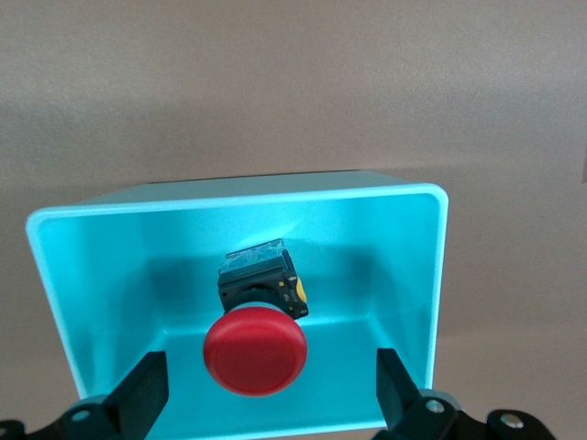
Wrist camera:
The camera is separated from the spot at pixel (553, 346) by 24 cm.
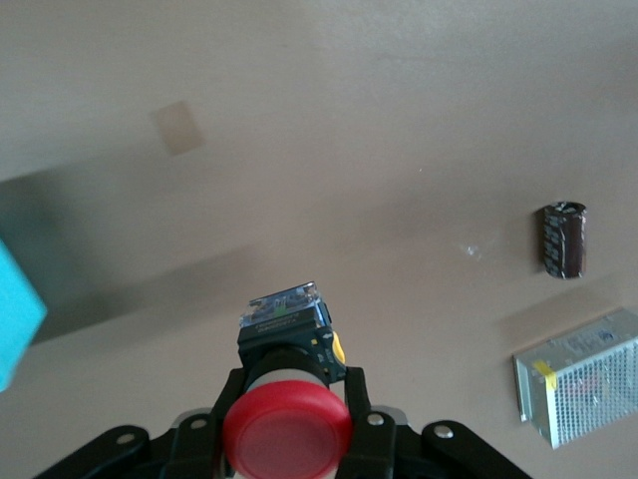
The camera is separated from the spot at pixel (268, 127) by 26 cm.
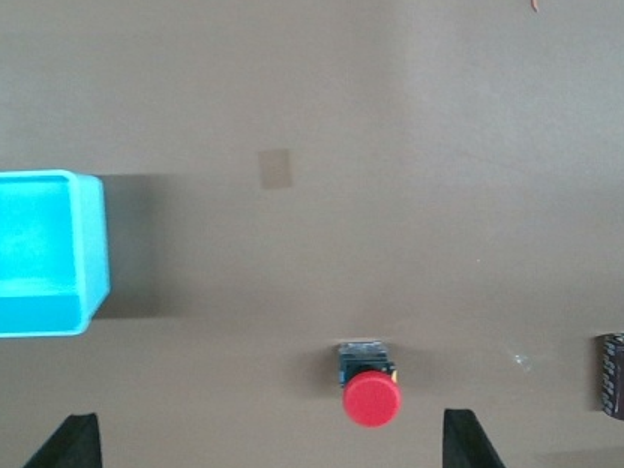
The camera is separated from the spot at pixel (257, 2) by 42 cm.
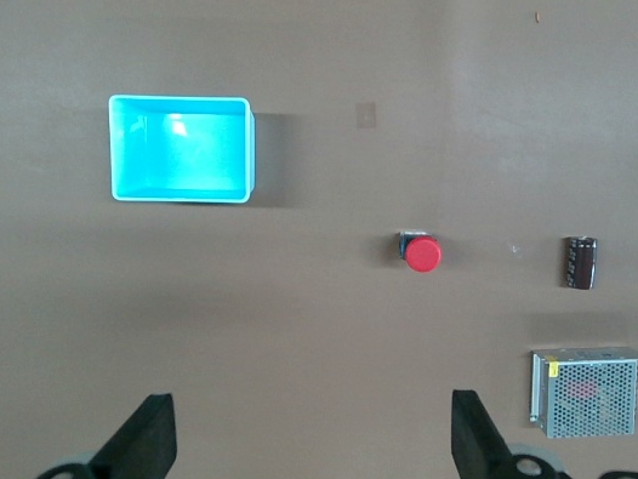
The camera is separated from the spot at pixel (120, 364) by 61 cm.
